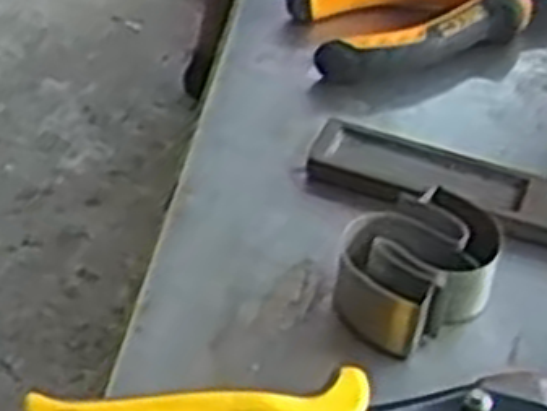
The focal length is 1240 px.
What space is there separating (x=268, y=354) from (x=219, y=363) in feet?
0.06

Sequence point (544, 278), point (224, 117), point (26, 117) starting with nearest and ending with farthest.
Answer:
1. point (544, 278)
2. point (224, 117)
3. point (26, 117)

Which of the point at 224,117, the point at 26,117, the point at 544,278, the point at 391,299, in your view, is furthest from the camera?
the point at 26,117

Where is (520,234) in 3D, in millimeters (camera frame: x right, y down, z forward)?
(90, 11, 458)

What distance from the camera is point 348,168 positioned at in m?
0.48

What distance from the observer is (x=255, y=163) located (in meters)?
0.49

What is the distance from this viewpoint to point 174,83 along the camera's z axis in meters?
1.69

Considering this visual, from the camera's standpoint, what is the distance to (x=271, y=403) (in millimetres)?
375

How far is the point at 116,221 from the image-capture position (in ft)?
4.90

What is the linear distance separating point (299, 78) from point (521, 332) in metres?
0.15

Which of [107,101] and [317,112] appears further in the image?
[107,101]

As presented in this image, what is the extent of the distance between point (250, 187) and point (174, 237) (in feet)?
0.14

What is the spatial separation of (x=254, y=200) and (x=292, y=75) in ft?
0.24

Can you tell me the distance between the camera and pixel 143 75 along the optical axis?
1.72 meters

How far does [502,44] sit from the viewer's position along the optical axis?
53.7 cm

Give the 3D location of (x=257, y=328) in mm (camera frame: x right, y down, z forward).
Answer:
(-6, 42, 428)

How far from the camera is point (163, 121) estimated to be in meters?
1.62

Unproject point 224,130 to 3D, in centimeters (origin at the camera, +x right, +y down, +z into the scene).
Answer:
(-2.0, -3.0, 50.2)

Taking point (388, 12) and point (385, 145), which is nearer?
point (385, 145)

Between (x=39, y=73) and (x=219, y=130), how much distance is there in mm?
1212

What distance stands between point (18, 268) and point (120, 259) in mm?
122

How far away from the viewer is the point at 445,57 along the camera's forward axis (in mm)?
530

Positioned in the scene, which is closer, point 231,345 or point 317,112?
point 231,345
